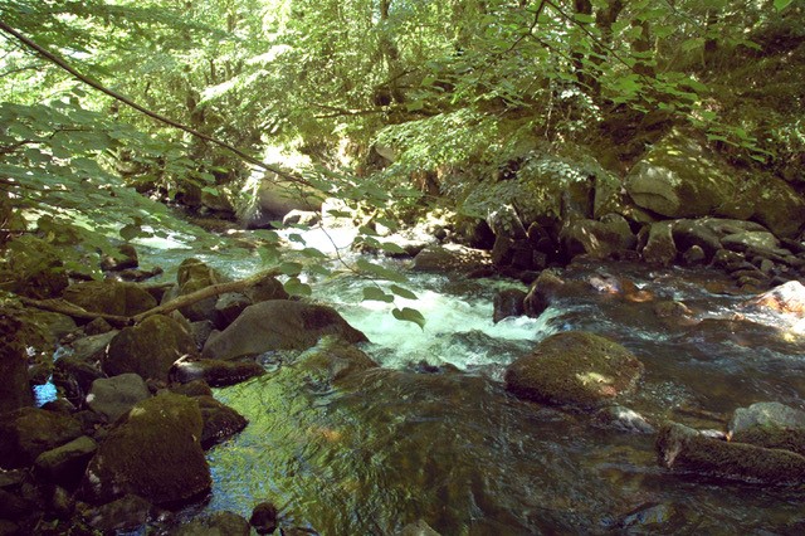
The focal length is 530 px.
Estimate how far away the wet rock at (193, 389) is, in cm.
438.3
